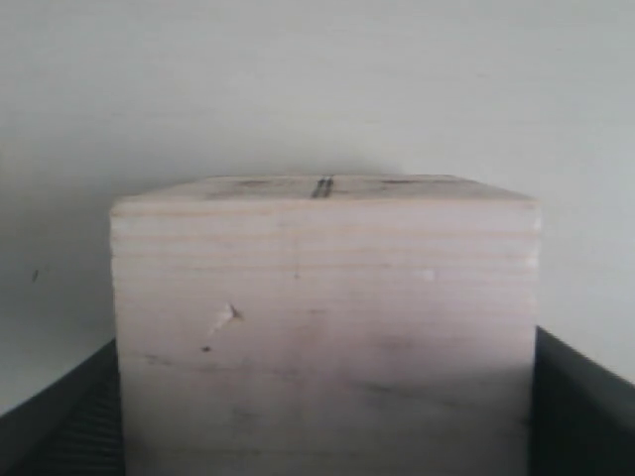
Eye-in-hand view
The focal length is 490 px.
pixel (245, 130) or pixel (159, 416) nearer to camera pixel (159, 416)
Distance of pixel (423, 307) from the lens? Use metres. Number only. 0.08
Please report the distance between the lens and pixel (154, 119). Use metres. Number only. 0.18
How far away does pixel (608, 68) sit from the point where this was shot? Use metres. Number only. 0.17
